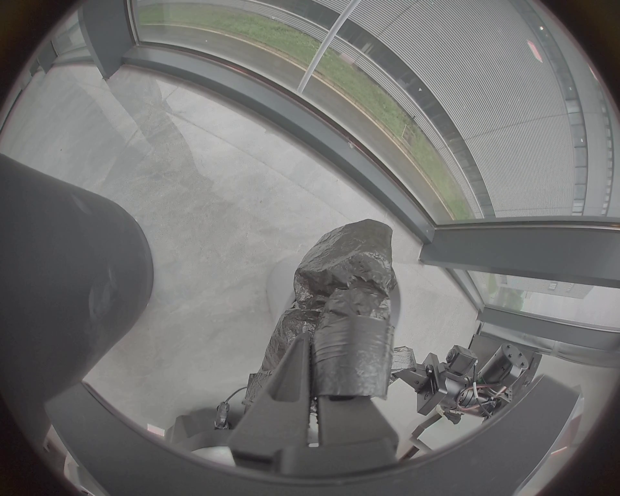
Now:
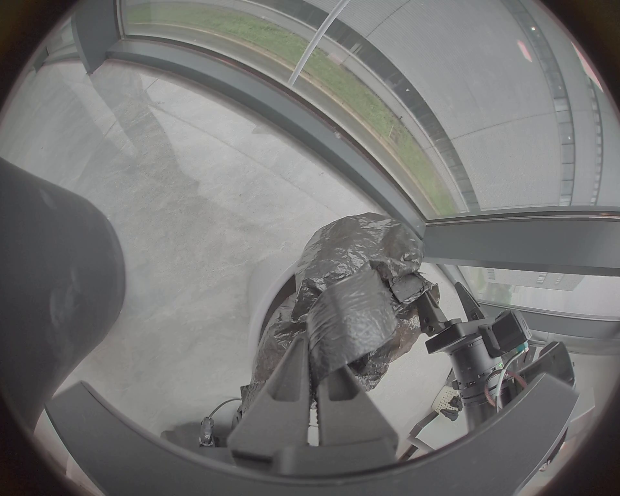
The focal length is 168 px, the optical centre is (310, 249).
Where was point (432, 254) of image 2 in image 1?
[440, 258]
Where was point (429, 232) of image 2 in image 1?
[438, 237]
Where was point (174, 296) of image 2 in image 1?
[199, 291]
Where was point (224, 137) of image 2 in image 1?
[245, 147]
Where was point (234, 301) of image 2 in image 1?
[253, 296]
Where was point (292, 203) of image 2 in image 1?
[308, 208]
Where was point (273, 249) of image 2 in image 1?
[290, 251]
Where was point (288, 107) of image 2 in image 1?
[304, 118]
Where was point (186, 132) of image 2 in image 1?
[209, 142]
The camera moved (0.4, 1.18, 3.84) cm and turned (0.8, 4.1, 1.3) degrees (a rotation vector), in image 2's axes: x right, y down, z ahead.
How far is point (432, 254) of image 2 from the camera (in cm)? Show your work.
In image 1: (440, 258)
Lens distortion: too large to triangulate
Estimated depth ≈ 54.2 cm
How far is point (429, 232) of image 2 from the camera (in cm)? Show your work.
In image 1: (438, 237)
Lens distortion: too large to triangulate
Estimated depth ≈ 57.6 cm
